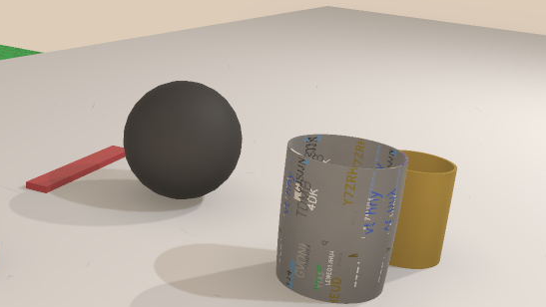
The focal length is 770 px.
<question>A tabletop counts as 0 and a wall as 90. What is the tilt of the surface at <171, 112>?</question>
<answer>50°</answer>
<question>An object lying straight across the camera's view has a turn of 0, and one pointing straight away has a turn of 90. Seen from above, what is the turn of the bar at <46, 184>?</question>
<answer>71°</answer>
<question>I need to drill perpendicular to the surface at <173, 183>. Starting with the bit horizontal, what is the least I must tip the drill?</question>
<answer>31°</answer>
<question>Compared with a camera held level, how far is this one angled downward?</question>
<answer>16°</answer>
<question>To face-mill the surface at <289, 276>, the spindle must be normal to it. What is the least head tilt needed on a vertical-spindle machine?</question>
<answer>86°</answer>
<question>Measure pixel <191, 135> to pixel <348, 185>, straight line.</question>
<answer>11.2 cm</answer>
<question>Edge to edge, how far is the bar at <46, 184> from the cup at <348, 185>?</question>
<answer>14.1 cm</answer>
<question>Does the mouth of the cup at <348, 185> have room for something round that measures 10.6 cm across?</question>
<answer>no</answer>
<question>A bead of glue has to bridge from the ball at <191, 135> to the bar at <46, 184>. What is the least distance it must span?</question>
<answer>3.4 cm</answer>
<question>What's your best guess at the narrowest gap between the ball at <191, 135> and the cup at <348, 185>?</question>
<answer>6.0 cm</answer>
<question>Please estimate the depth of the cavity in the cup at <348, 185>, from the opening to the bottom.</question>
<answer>5.9 cm</answer>
